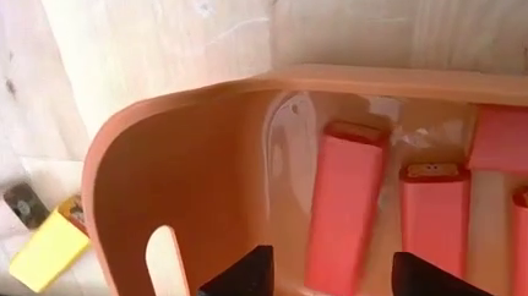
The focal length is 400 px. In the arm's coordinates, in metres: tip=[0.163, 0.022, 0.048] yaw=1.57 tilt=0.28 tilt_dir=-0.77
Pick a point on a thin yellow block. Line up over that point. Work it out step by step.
Thin yellow block: pixel (56, 245)
Going straight down, the gripper lands at: (359, 187)
Offset right in the picture ≈ -0.155 m
Offset up in the picture ≈ -0.051 m
Picture right, in the arm's axes = (cos(yaw), sin(yaw)) = (cos(1.57), sin(1.57)) = (0.001, 1.000)
Picture up, in the arm's axes = (-sin(yaw), cos(yaw)) = (-1.000, 0.001)
Move = offset right × picture right + offset up × picture up = -0.155 × (0.001, 1.000) + (-0.051) × (-1.000, 0.001) = (0.051, -0.155) m
New position = tip + move = (0.163, 0.022) + (0.051, -0.155) = (0.214, -0.133) m
Length of the move = √(0.051² + (-0.155)²) = 0.163 m
Lined up to begin with (within 0.02 m)? 0.163 ≥ 0.02, so no
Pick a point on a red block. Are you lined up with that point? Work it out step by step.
Red block: pixel (354, 143)
Going straight down, the gripper lands at: (359, 187)
Offset right in the picture ≈ -0.003 m
Offset up in the picture ≈ 0.018 m
Picture right, in the arm's axes = (cos(yaw), sin(yaw)) = (cos(1.57), sin(1.57)) = (0.001, 1.000)
Picture up, in the arm's axes = (-sin(yaw), cos(yaw)) = (-1.000, 0.001)
Move = offset right × picture right + offset up × picture up = -0.003 × (0.001, 1.000) + 0.018 × (-1.000, 0.001) = (-0.018, -0.003) m
New position = tip + move = (0.163, 0.022) + (-0.018, -0.003) = (0.145, 0.019) m
Length of the move = √((-0.018)² + (-0.003)²) = 0.018 m
Lined up (within 0.02 m)? 0.018 < 0.02, so yes
